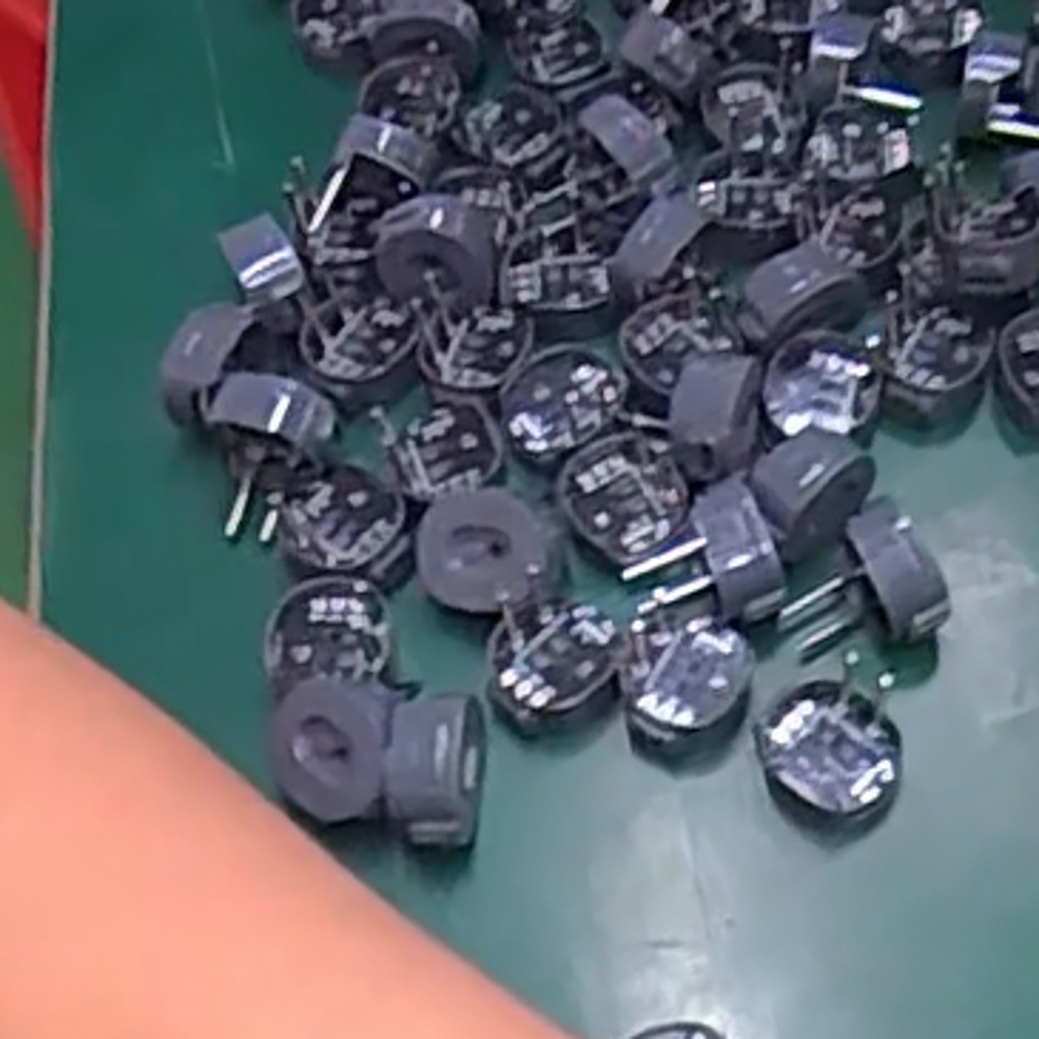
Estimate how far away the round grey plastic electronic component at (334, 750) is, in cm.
32.8
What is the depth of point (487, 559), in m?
0.34
